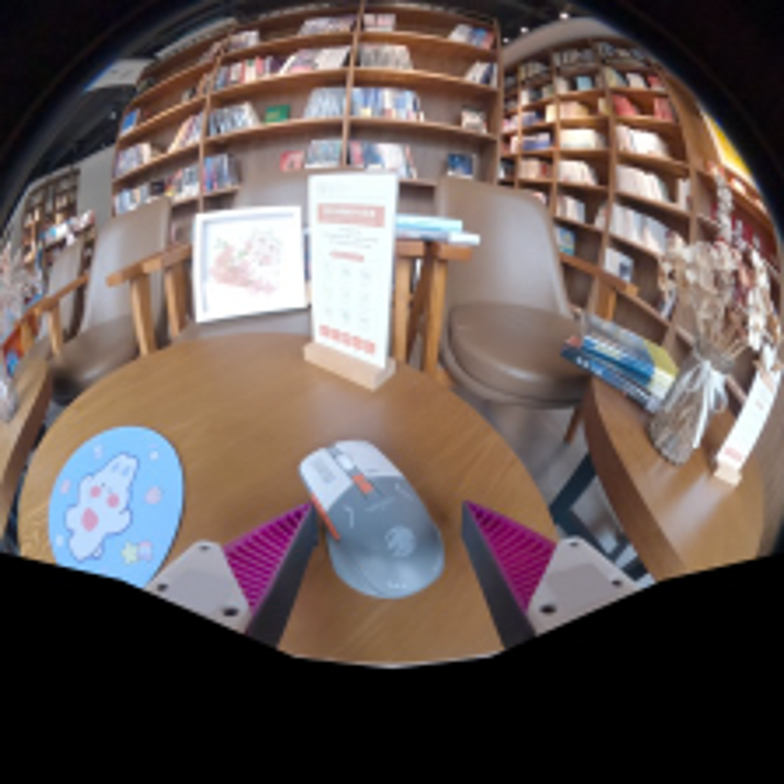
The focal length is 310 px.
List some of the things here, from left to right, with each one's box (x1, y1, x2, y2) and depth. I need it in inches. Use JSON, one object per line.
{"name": "brown leather chair", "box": [172, 172, 318, 343], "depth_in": 28.9}
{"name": "white framed picture", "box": [192, 206, 308, 322], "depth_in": 26.0}
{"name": "book", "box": [280, 150, 304, 172], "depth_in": 55.3}
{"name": "gray computer mouse", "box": [301, 441, 444, 598], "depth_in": 6.2}
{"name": "white menu sign stand", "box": [304, 172, 399, 388], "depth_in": 9.9}
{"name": "book", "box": [304, 140, 343, 168], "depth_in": 49.2}
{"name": "brown leather chair", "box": [438, 178, 588, 410], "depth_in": 30.5}
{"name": "book", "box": [448, 154, 476, 178], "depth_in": 56.4}
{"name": "book", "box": [553, 224, 574, 256], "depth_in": 84.9}
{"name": "book", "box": [560, 336, 662, 413], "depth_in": 15.9}
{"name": "book", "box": [581, 312, 679, 396], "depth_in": 13.6}

